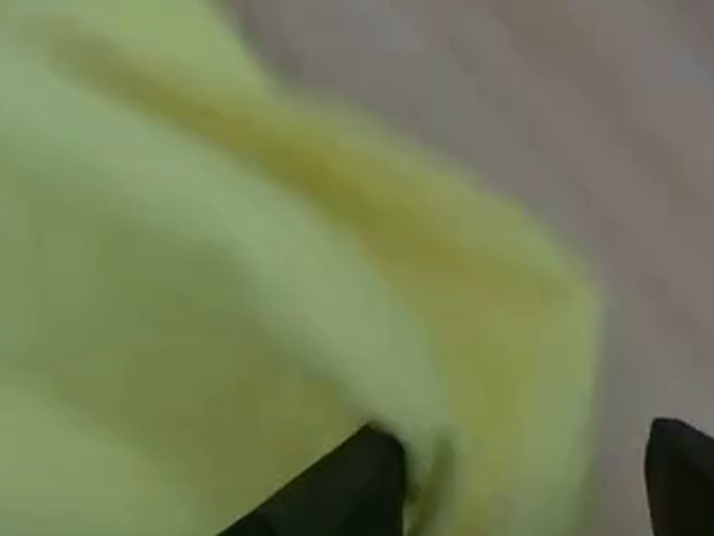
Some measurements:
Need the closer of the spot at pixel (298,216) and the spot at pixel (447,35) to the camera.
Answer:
spot at pixel (298,216)
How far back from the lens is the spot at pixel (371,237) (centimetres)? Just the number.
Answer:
15.3
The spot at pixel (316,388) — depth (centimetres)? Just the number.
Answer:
14.0
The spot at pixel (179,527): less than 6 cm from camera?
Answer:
no
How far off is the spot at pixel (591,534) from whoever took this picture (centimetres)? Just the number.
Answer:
14.7
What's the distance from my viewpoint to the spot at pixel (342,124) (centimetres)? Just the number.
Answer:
15.4
